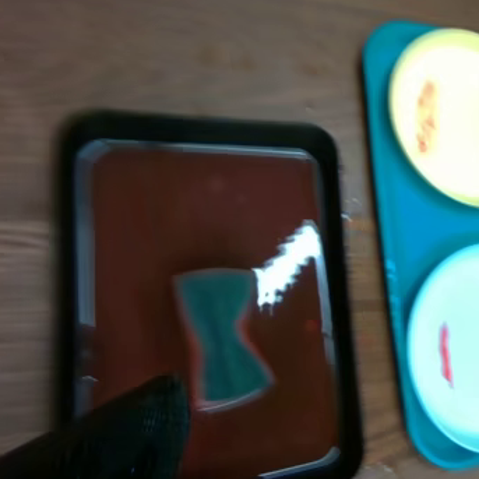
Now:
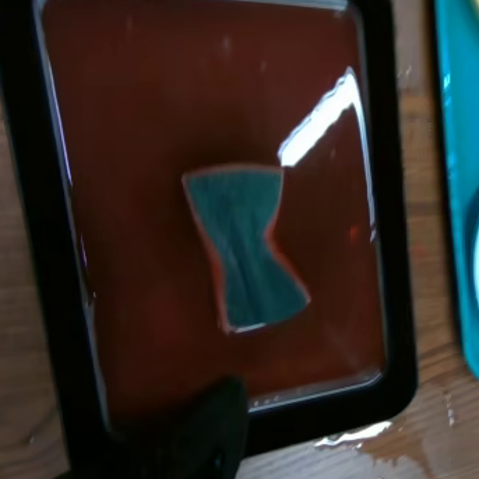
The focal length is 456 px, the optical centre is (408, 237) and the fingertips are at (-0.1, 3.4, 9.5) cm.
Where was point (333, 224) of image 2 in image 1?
[293, 320]
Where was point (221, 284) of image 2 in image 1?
[199, 364]
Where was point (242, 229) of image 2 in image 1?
[219, 319]
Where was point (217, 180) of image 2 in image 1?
[201, 279]
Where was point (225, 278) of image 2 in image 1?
[203, 359]
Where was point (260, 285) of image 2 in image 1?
[231, 365]
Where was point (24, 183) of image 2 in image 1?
[62, 282]
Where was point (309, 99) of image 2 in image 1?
[277, 222]
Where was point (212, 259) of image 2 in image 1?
[193, 343]
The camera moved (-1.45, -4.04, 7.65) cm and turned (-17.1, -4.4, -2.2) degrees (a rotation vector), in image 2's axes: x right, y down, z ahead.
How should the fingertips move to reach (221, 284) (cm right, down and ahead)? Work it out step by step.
Match in image 1: (199, 364)
Lens distortion: small
Without the rotation = (199, 364) rotated by (17.1, 4.4, 2.2) degrees = (244, 216)
Parallax in y = 216 − 284 = -68 px
Pixels from centre = 216 − 237 = -21 px
Depth = (focal length × move down − pixels from centre × move ahead) ÷ parallax = (456 × (-4.04) − (-21) × 7.65) ÷ (-68) = (-1842.24 − (-160.65)) ÷ (-68) = -1681.59 ÷ (-68) = 24.7 cm
Right of the camera = (x − centre x) × depth ÷ focal length = (221 − 408) × 24.7 ÷ 456 = -10.1 cm
Down from the camera = (y − centre y) × depth ÷ focal length = (284 − 237) × 24.7 ÷ 456 = 2.5 cm
Offset = (right, down, depth) − fingertips = (-10.1, 2.5, 24.7) − (-0.1, 3.4, 9.5) = (-10.0, -0.9, 15.2) cm
Between the fingers? no
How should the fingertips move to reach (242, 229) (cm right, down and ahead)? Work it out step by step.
Match in image 1: (219, 319)
Lens distortion: small
Without the rotation = (219, 319) rotated by (17.1, 4.4, 2.2) degrees = (260, 175)
Parallax in y = 175 − 229 = -54 px
Pixels from centre = 175 − 237 = -62 px
Depth = (focal length × move down − pixels from centre × move ahead) ÷ parallax = (456 × (-4.04) − (-62) × 7.65) ÷ (-54) = (-1842.24 − (-474.3)) ÷ (-54) = -1367.94 ÷ (-54) = 25.3 cm
Right of the camera = (x − centre x) × depth ÷ focal length = (242 − 408) × 25.3 ÷ 456 = -9.2 cm
Down from the camera = (y − centre y) × depth ÷ focal length = (229 − 237) × 25.3 ÷ 456 = -0.4 cm
Offset = (right, down, depth) − fingertips = (-9.2, -0.4, 25.3) − (-0.1, 3.4, 9.5) = (-9.1, -3.8, 15.8) cm
Between the fingers? no
